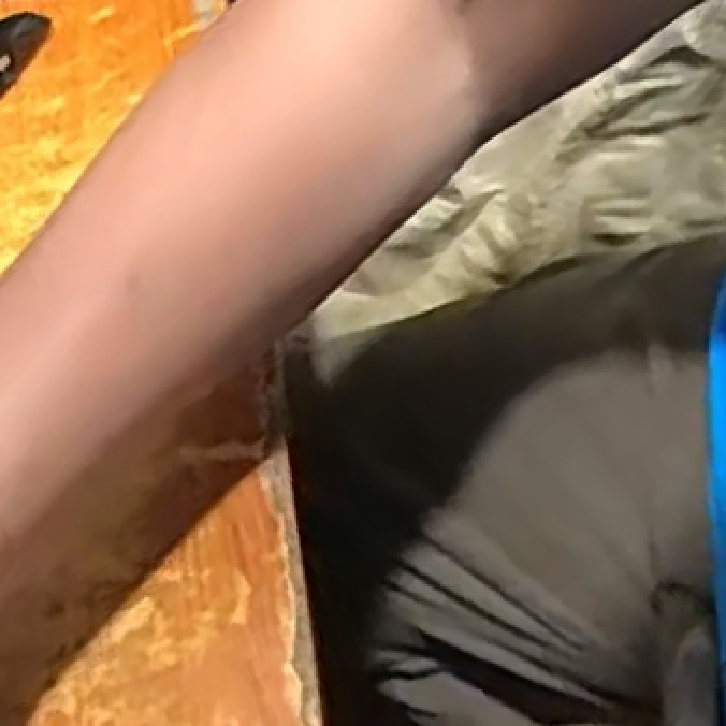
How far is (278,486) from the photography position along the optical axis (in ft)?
1.263

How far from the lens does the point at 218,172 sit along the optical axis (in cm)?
31.4

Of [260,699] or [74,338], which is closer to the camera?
[74,338]

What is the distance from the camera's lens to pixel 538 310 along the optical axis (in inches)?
22.32

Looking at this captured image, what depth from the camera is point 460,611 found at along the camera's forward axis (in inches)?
22.18

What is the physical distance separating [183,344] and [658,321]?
0.273 meters

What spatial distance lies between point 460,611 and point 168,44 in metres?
0.267

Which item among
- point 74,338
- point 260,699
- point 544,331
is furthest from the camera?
point 544,331

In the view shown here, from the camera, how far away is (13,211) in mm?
451

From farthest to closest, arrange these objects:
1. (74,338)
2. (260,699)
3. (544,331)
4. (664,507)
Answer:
(544,331)
(664,507)
(260,699)
(74,338)

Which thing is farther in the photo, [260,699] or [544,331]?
[544,331]

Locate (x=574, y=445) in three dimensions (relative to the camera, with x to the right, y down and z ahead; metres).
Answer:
(0.083, 0.032, 0.520)

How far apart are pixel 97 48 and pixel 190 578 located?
226 mm

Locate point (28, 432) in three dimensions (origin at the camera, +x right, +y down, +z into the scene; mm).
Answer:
(-77, 16, 298)

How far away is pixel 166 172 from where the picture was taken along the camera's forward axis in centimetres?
31.6

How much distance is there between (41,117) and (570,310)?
237mm

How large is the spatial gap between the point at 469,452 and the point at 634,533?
79mm

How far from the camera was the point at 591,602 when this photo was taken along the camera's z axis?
51.4 centimetres

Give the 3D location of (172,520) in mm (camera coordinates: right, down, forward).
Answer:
(-56, 46, 385)

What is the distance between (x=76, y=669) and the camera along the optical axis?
361 millimetres

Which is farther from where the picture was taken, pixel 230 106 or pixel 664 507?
pixel 664 507

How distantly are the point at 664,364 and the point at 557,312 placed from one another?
0.066 metres

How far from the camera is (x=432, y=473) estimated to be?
55.3 centimetres
